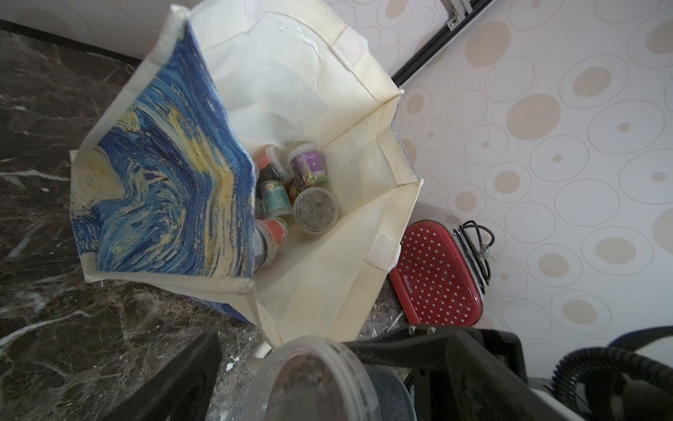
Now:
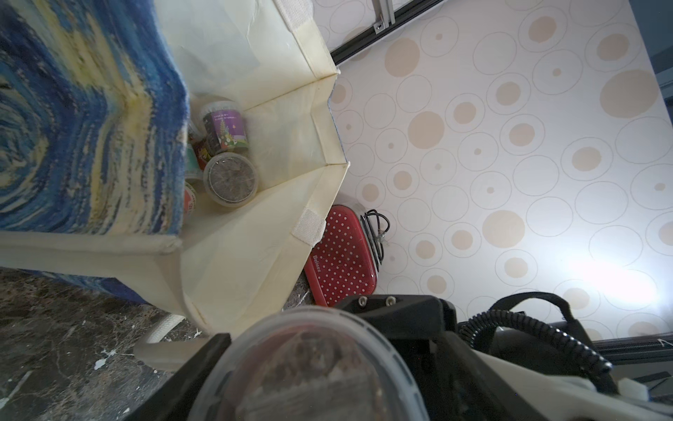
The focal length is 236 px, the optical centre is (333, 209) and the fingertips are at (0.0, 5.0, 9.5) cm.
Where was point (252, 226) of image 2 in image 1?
[331, 254]
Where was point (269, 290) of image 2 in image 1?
[347, 314]
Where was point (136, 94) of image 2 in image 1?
[225, 172]
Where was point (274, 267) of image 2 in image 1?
[351, 293]
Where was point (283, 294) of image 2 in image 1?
[359, 318]
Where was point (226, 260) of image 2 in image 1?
[308, 288]
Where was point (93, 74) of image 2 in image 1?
[203, 163]
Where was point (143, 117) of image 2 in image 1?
[229, 188]
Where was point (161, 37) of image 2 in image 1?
[232, 131]
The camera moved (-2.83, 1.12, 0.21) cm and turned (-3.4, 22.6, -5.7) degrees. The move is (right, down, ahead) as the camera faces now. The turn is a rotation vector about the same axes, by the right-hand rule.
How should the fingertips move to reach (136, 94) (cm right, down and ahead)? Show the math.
Same point in image 1: (225, 172)
Lens distortion: small
With the camera's turn undone = (225, 172) rotated by (3.4, -22.6, 5.7) degrees = (83, 122)
Disparity in x = 83 - 136 = -53 px
Pixels from centre = 83 - 333 = -250 px
Depth = (focal length * move right - pixels from centre * move ahead) / disparity = (236 * (-2.83) - (-250) * 0.21) / (-53) = (-667.88 - (-52.5)) / (-53) = -615.38 / (-53) = 11.6 cm
Right of the camera ~ -9.7 cm
Down from the camera ~ -5.3 cm
Offset = (right, down, depth) - fingertips = (-9.7, -5.3, 11.6) - (0.0, 5.0, 9.5) = (-9.7, -10.3, 2.1) cm
Would the fingertips close on that exact spot? no
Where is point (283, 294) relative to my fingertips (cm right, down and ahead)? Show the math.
Same point in image 1: (359, 318)
Lens distortion: small
With the camera's turn undone = (359, 318) rotated by (3.4, -22.6, 5.7) degrees = (254, 303)
Disparity in x = 254 - 283 = -29 px
Pixels from centre = 254 - 333 = -79 px
Depth = (focal length * move right - pixels from centre * move ahead) / disparity = (236 * (-2.83) - (-79) * 0.21) / (-29) = (-667.88 - (-16.59)) / (-29) = -651.29 / (-29) = 22.5 cm
Right of the camera ~ -4.8 cm
Down from the camera ~ 7.5 cm
Offset = (right, down, depth) - fingertips = (-4.8, 7.5, 22.5) - (0.0, 5.0, 9.5) = (-4.8, 2.5, 13.0) cm
Would the fingertips close on that exact spot? no
